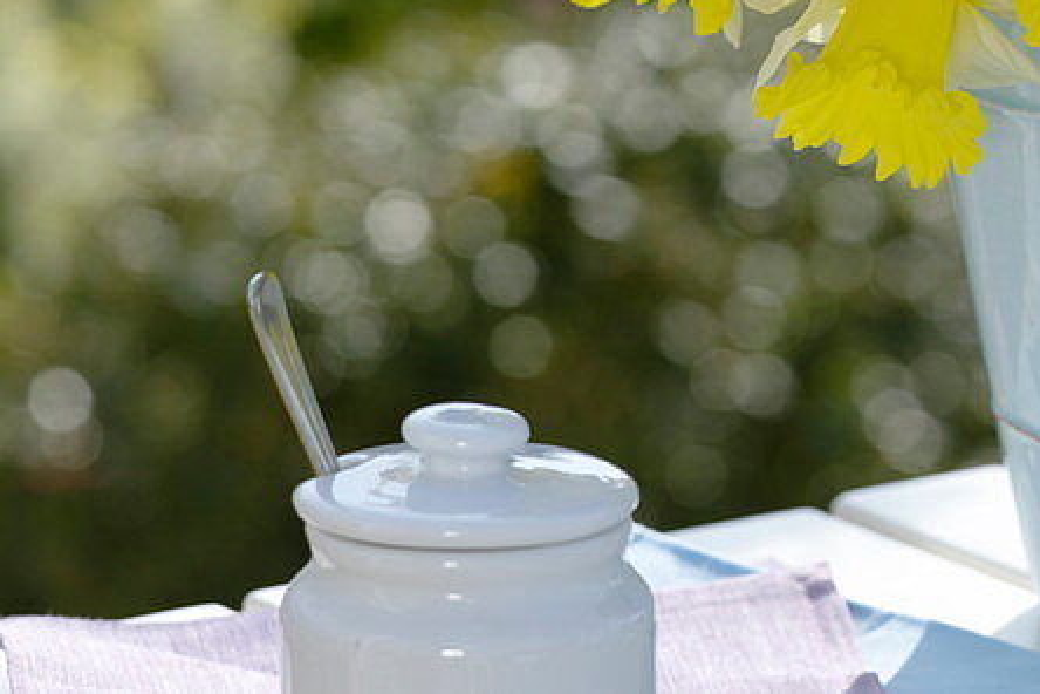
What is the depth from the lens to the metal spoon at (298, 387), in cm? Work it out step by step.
Opposite edges: (256, 273), (323, 477)
Real span across the view ≈ 4.4 cm
Span in pixels = √((323 − 256)² + (477 − 273)²) = 215 px
Focal length ≈ 7920 px
Depth = focal length × real span / span in pixels = 7920 × 4.4 / 215 = 162.1 cm
